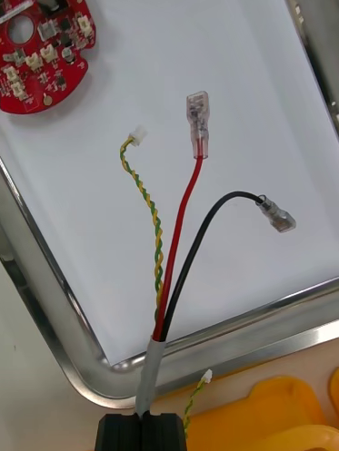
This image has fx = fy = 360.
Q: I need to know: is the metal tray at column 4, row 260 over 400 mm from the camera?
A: No
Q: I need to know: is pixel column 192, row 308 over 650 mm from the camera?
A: No
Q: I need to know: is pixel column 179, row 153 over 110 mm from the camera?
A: Yes
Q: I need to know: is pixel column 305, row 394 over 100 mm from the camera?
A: Yes
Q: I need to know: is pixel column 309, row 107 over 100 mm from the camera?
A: Yes
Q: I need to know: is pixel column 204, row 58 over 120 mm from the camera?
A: Yes
